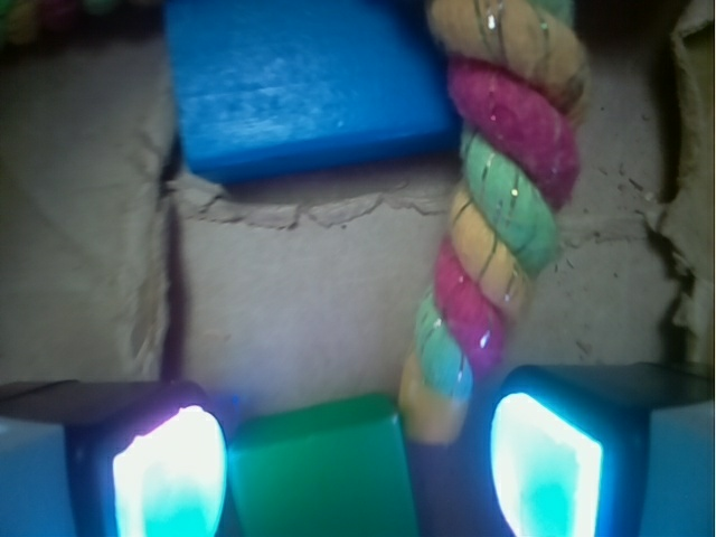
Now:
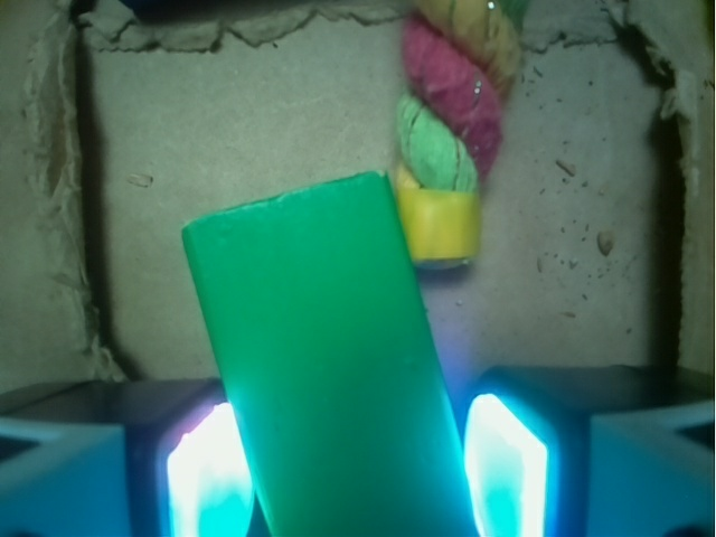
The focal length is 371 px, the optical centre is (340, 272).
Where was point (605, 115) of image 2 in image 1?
[624, 303]
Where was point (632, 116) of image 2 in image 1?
[648, 303]
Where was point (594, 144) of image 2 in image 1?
[611, 329]
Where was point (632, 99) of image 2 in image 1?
[650, 287]
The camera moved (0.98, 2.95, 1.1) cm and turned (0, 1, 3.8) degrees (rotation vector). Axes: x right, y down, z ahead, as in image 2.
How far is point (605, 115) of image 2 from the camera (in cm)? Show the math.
Match in image 1: (624, 303)
Lens distortion: too large to triangulate
Depth ~ 6.0 cm
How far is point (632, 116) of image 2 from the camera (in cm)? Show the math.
Match in image 1: (648, 303)
Lens distortion: too large to triangulate
Depth ~ 6.0 cm
